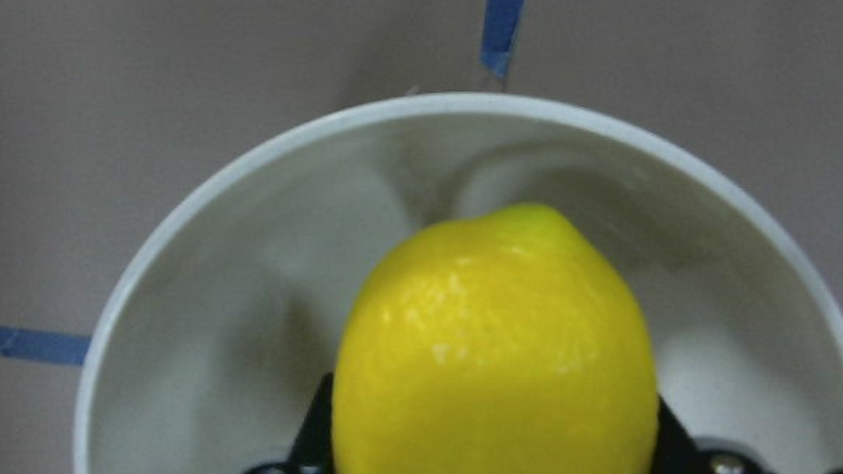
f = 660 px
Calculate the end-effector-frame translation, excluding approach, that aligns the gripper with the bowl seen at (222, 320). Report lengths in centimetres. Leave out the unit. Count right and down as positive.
[-6.2, -1.9]

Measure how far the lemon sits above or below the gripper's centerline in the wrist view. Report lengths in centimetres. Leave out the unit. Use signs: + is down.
-2.8

